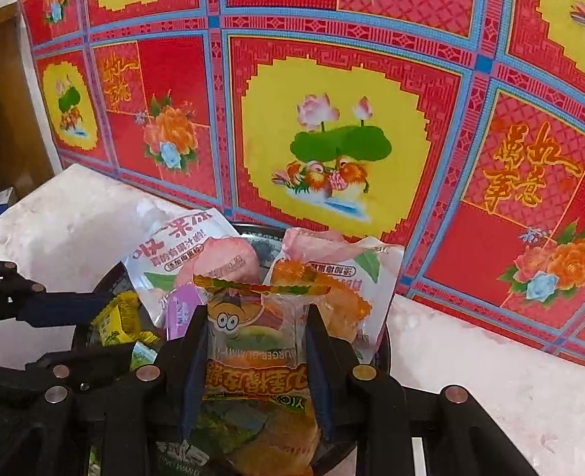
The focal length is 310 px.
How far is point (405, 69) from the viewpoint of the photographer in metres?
0.127

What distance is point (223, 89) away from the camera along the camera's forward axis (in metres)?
0.176

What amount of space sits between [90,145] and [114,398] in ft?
1.032

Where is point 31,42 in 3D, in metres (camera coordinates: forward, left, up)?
(0.214, 0.300, 0.233)

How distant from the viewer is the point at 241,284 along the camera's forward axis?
0.370ft

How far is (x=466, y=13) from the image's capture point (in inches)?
3.75

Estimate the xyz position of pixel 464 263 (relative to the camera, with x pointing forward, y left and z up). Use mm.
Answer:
(176, -110, -16)

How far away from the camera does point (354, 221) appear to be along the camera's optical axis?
19.7cm

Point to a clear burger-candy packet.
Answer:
(257,349)

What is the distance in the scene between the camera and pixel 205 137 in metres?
0.207

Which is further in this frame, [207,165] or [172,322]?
[207,165]

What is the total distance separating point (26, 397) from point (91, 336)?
8.1 cm

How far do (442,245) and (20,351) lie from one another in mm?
282

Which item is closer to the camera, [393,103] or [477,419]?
[477,419]

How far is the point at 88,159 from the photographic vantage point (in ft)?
0.975

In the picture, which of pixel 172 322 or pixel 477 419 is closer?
pixel 477 419

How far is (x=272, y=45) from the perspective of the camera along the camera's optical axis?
14.6 cm

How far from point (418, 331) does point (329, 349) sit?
118mm
